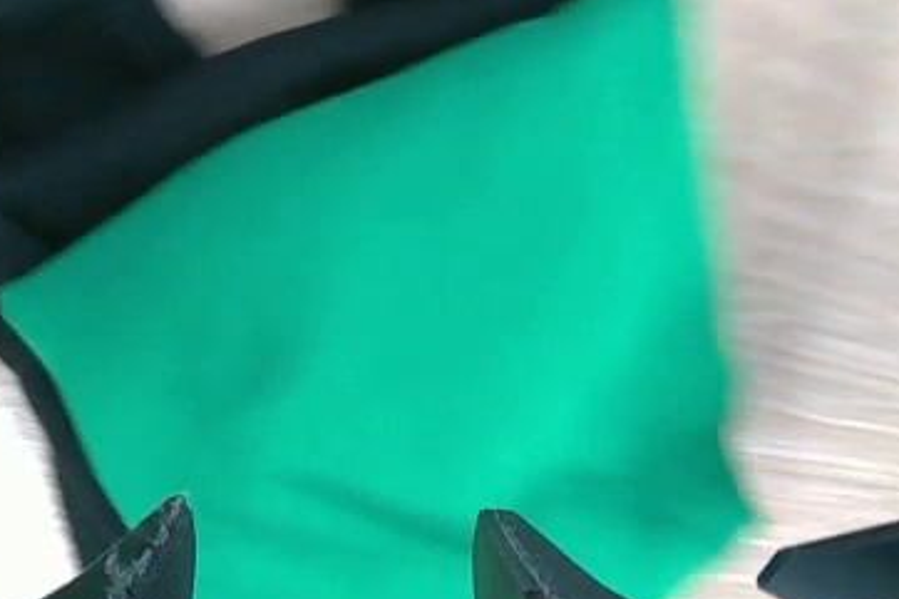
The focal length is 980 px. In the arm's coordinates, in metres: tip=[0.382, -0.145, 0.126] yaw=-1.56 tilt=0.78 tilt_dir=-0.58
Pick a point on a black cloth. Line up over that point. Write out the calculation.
Black cloth: at (58, 90)
Where the gripper would land: (195, 422)
Error right in the picture ≈ -0.015 m
Error up in the picture ≈ 0.067 m
Picture right, in the arm's axes = (cos(yaw), sin(yaw)) = (cos(-1.56), sin(-1.56)) = (0.011, -1.000)
Picture up, in the arm's axes = (-sin(yaw), cos(yaw)) = (1.000, 0.011)
Move = error right × picture right + error up × picture up = -0.015 × (0.011, -1.000) + 0.067 × (1.000, 0.011) = (0.067, 0.016) m
Target = tip + move = (0.382, -0.145) + (0.067, 0.016) = (0.449, -0.129) m
Distance to move = √(0.067² + 0.016²) = 0.069 m
Lined up already (within 0.02 m)? 0.069 ≥ 0.02, so no
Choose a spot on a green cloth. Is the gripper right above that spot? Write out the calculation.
Green cloth: at (418, 306)
Where the gripper would land: (195, 422)
Error right in the picture ≈ 0.047 m
Error up in the picture ≈ 0.022 m
Picture right, in the arm's axes = (cos(yaw), sin(yaw)) = (cos(-1.56), sin(-1.56)) = (0.011, -1.000)
Picture up, in the arm's axes = (-sin(yaw), cos(yaw)) = (1.000, 0.011)
Move = error right × picture right + error up × picture up = 0.047 × (0.011, -1.000) + 0.022 × (1.000, 0.011) = (0.023, -0.047) m
Target = tip + move = (0.382, -0.145) + (0.023, -0.047) = (0.405, -0.192) m
Distance to move = √(0.023² + (-0.047)²) = 0.052 m
Lined up (within 0.02 m)? 0.052 ≥ 0.02, so no
